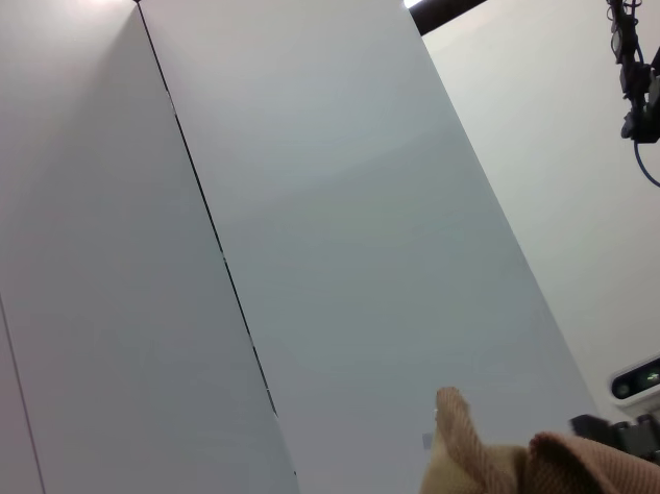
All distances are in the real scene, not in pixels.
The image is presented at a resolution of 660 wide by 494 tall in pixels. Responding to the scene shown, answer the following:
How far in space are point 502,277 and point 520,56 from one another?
189.2cm

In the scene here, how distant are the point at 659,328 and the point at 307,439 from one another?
1697 mm

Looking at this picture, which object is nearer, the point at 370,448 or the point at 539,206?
the point at 370,448

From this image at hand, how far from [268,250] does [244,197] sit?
0.10 metres

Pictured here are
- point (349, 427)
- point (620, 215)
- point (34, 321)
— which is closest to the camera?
point (34, 321)

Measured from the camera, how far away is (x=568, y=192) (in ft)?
7.72

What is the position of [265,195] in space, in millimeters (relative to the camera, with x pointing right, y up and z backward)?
(-103, 82, -1006)

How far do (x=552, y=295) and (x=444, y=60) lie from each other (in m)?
1.04

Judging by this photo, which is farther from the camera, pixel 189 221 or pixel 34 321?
pixel 189 221

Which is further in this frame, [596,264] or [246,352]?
[596,264]

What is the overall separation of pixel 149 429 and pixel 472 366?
0.42 metres

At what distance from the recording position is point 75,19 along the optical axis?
0.94 meters

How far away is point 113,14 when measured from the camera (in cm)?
105.4

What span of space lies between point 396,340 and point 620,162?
1.75 metres

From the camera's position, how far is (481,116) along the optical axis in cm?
252.2

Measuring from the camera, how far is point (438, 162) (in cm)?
91.0

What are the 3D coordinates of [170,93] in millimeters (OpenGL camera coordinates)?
(-276, 267, -1103)

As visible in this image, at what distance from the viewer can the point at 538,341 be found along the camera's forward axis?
2.716 feet

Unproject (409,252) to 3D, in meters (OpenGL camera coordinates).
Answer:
(0.113, -0.008, -0.905)

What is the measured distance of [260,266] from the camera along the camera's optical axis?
3.248ft

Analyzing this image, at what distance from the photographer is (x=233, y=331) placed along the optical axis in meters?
0.95

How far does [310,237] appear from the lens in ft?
3.17

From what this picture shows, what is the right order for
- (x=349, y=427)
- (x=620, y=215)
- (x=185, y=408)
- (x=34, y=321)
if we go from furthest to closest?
(x=620, y=215) > (x=349, y=427) > (x=185, y=408) > (x=34, y=321)
